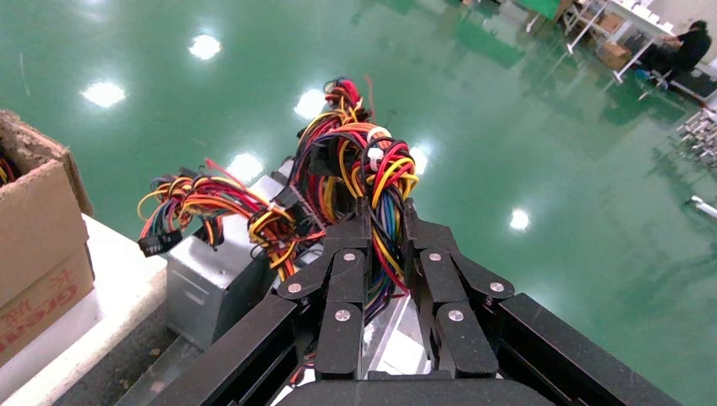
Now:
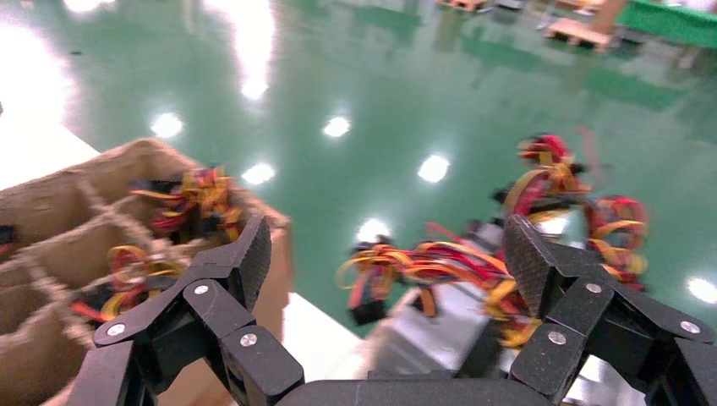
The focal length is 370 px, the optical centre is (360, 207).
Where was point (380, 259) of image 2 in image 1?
[177, 192]
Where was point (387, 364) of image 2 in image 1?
[176, 290]
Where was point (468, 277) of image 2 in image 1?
[239, 209]
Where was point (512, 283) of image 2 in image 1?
[272, 215]
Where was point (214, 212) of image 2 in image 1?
out of view
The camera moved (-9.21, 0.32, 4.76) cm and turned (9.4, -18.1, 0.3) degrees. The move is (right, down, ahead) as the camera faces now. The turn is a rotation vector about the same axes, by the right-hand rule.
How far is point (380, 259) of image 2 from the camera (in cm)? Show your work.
Match in image 1: (177, 192)
Lens distortion: small
Without the rotation = (177, 192) rotated by (-9.4, 18.1, -0.3) degrees = (306, 253)
Shift in x = 306 − 380 = -74 px
Pixels from centre = 306 − 360 = -54 px
Depth = (focal length × move right − pixels from centre × move ahead) ÷ shift = (370 × (-9.21) − (-54) × 4.76) ÷ (-74) = (-3407.7 − (-257.04)) ÷ (-74) = -3150.66 ÷ (-74) = 42.6 cm
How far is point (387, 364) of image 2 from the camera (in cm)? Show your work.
Match in image 1: (176, 290)
Lens distortion: small
Without the rotation = (176, 290) rotated by (-9.4, 18.1, -0.3) degrees = (301, 346)
Shift in x = 301 − 387 = -86 px
Pixels from centre = 301 − 360 = -59 px
Depth = (focal length × move right − pixels from centre × move ahead) ÷ shift = (370 × (-9.21) − (-59) × 4.76) ÷ (-86) = (-3407.7 − (-280.84)) ÷ (-86) = -3126.86 ÷ (-86) = 36.4 cm
